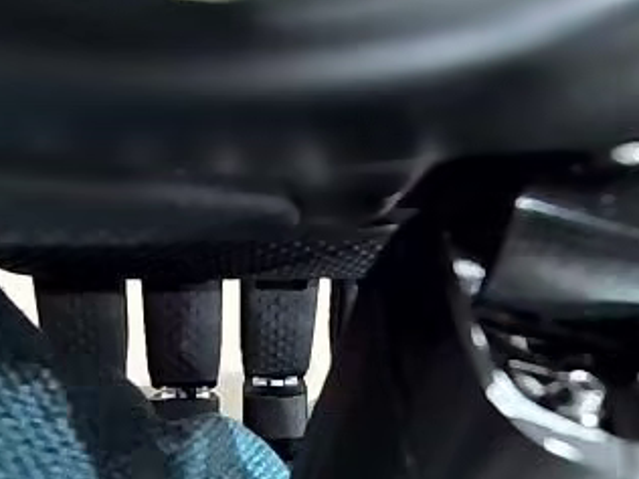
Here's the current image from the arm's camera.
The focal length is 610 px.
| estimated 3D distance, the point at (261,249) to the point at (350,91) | 0.033 meters |
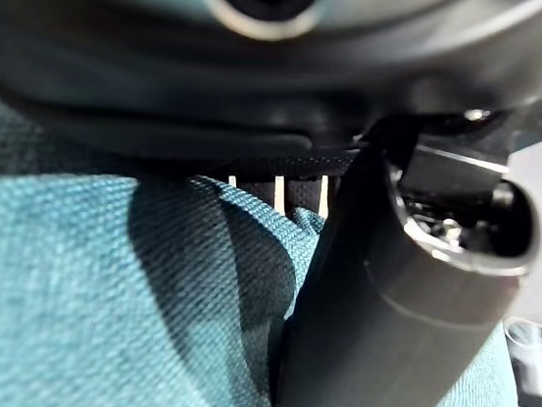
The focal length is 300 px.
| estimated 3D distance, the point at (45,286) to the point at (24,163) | 0.027 meters |
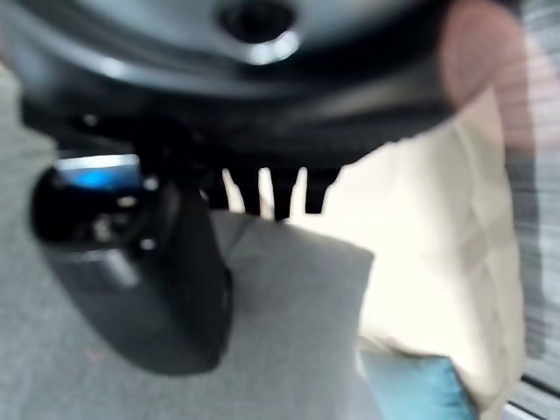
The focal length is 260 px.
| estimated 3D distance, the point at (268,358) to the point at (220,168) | 0.077 meters |
